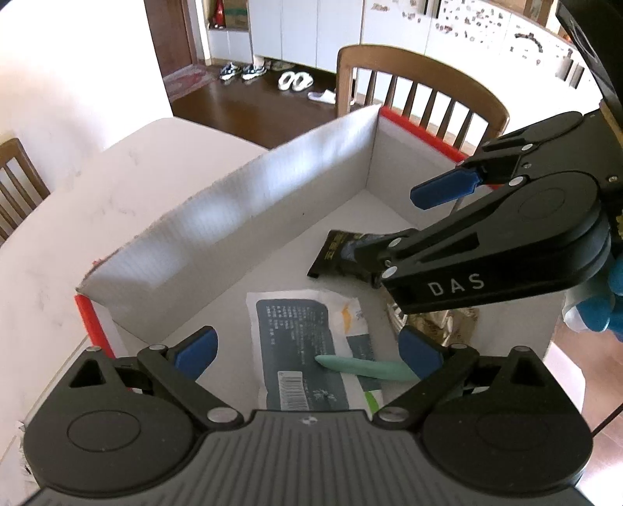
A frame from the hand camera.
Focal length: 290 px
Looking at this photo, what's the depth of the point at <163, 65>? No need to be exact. About 206 cm from the camera.
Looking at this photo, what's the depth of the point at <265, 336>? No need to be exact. About 17 cm from the camera.
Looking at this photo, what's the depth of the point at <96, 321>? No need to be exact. About 13 cm from the camera.
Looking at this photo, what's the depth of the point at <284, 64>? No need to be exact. About 196 cm from the camera.
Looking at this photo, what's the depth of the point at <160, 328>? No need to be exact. About 21 cm from the camera.
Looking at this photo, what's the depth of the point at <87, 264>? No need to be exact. About 26 cm from the camera.
